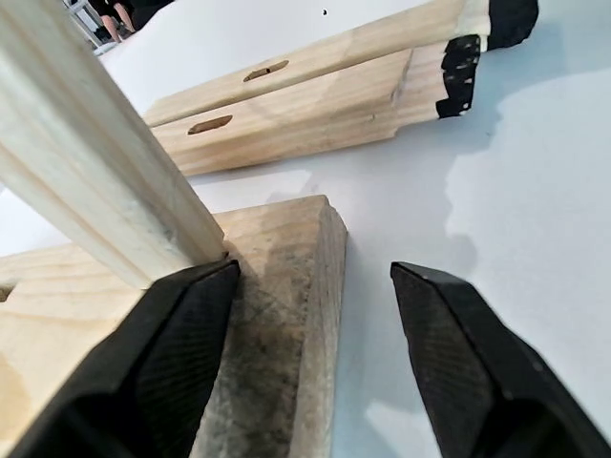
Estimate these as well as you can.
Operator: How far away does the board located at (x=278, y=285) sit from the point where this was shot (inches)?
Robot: ~3.6 in.
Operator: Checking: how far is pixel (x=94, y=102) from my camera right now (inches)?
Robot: ~2.6 in.
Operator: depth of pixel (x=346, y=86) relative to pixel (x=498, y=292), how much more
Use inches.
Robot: ~2.0 in.
